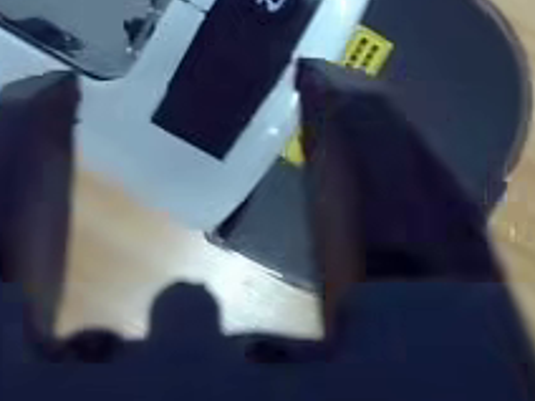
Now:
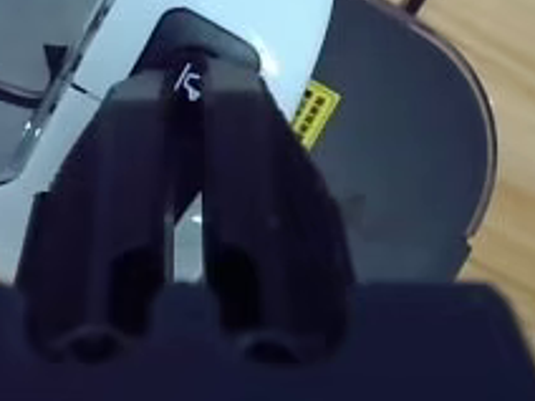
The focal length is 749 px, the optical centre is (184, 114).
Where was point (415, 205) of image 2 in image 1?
[457, 143]
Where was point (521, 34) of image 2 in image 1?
out of view
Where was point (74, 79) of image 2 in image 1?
out of view
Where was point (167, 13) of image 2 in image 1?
out of view
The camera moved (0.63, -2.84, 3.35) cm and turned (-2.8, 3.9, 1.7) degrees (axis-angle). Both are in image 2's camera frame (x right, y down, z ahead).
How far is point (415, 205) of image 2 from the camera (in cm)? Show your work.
Match in image 1: (457, 143)
Lens distortion: small
With the camera's turn undone = (457, 143) rotated by (2.8, -3.9, -1.7) degrees = (401, 99)
Disparity in y = 99 - 205 = -106 px
Pixels from centre = 99 - 114 = -15 px
Depth = (focal length * move down - pixels from centre * move ahead) / disparity = (749 * (-2.84) - (-15) * 3.35) / (-106) = (-2127.16 - (-50.25)) / (-106) = -2076.91 / (-106) = 19.6 cm
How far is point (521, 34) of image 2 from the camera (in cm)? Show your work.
Match in image 1: out of view, so can't triangulate
Depth by eye ~ 36.6 cm
